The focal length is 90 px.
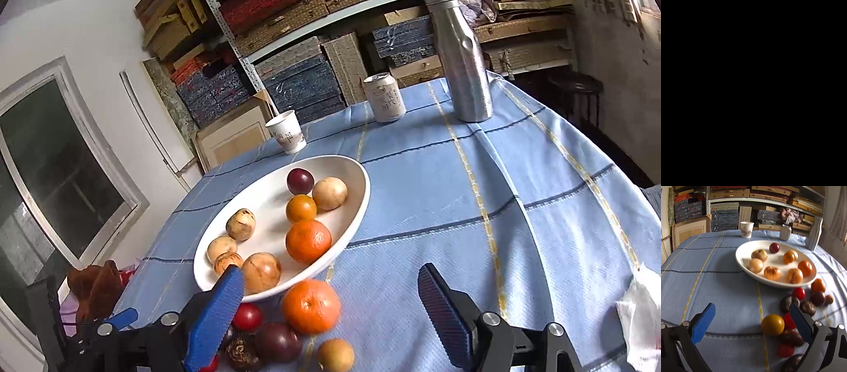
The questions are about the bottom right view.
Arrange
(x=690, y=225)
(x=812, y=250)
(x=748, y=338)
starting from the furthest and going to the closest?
(x=690, y=225), (x=812, y=250), (x=748, y=338)

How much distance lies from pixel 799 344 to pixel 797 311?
2.71 inches

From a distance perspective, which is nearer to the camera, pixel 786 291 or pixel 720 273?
pixel 786 291

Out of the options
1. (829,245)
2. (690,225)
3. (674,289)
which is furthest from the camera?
(829,245)

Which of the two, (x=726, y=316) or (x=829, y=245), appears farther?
(x=829, y=245)

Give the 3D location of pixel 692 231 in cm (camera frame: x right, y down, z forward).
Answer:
(-83.4, -64.4, 95.5)

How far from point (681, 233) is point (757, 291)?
4.626ft

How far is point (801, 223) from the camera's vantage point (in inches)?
44.29

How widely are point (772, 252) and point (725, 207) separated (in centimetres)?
116.1

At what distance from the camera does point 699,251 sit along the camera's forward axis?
1.076 feet

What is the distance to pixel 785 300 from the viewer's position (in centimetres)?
17.4

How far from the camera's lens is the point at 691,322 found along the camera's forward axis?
0.064 metres

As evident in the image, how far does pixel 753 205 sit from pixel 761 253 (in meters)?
1.310

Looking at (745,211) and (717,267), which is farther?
(745,211)

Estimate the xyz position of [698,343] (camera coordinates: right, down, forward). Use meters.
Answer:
(-0.094, 0.110, 0.111)

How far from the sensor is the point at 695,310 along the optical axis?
156 mm

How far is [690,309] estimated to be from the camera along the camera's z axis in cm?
15.6

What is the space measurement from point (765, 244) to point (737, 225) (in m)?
1.066

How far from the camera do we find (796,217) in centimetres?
108.2

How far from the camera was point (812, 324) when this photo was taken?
0.065 meters

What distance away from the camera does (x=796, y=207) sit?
101.5 cm

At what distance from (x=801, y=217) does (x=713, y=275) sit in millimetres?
1514

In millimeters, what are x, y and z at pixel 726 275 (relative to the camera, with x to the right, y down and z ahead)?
(-72, -9, 242)
